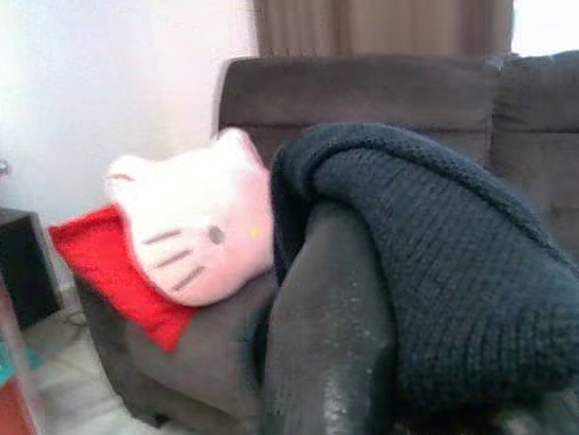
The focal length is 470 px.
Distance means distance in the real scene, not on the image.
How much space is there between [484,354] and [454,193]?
0.027m

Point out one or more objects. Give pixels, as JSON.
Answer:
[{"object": "dark knitted garment", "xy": [451, 271]}]

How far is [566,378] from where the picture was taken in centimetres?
6.9

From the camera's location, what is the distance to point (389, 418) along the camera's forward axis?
0.074 m

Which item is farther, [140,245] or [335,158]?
[140,245]

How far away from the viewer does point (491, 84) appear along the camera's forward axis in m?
1.041

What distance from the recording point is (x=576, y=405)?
74mm

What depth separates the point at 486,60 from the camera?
42.81 inches

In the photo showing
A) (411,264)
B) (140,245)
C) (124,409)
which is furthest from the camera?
(124,409)

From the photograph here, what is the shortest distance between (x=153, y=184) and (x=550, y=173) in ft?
2.666

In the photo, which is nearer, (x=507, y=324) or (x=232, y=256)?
(x=507, y=324)

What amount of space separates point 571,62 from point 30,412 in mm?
1233

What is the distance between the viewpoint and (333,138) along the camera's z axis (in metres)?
0.076

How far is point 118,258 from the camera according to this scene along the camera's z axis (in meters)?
0.935

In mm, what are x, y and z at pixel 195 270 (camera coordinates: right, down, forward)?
(-177, 99, 883)

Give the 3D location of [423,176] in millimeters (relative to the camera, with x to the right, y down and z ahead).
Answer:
(19, -6, 63)

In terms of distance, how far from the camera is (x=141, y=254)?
0.875 m
